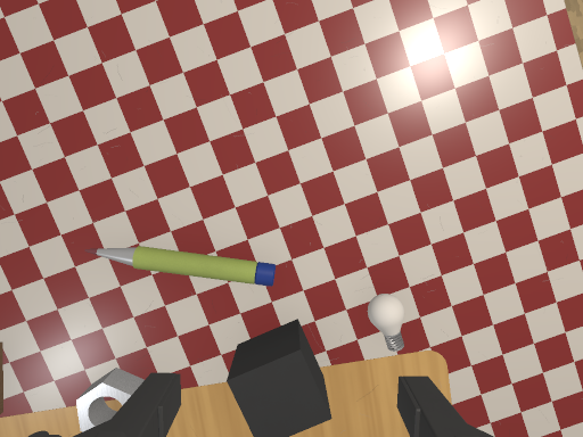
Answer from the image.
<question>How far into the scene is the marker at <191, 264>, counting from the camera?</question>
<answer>About 24 cm from the camera.</answer>
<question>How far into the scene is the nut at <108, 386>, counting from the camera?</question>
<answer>About 24 cm from the camera.</answer>
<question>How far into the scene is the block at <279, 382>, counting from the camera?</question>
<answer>About 21 cm from the camera.</answer>
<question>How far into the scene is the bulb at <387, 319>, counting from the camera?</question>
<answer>About 24 cm from the camera.</answer>
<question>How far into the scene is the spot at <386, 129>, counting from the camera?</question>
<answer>About 25 cm from the camera.</answer>
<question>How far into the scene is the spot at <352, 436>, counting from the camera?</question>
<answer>About 27 cm from the camera.</answer>
